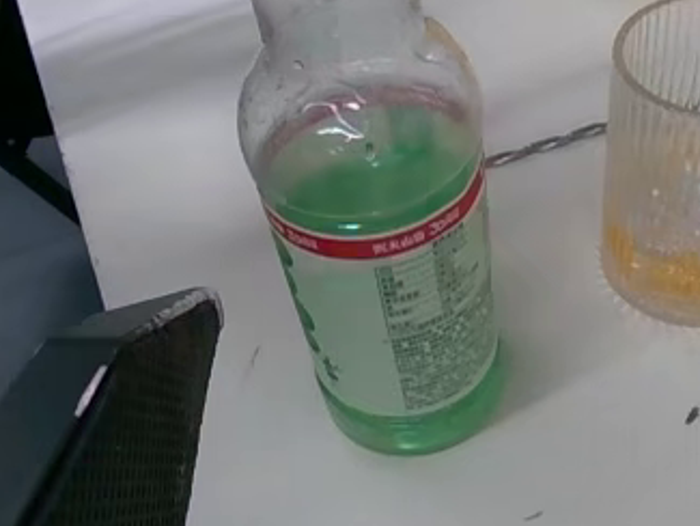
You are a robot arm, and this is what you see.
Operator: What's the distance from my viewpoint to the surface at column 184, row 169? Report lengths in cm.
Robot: I'd say 38.0 centimetres.
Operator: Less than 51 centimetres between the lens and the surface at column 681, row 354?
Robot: yes
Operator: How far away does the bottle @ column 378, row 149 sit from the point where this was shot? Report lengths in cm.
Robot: 19.2 centimetres or so.
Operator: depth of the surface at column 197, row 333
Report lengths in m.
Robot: 0.099 metres or so.
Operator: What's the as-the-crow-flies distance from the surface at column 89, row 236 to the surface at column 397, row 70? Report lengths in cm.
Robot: I get 20.7 centimetres.
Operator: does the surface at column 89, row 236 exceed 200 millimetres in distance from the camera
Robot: yes
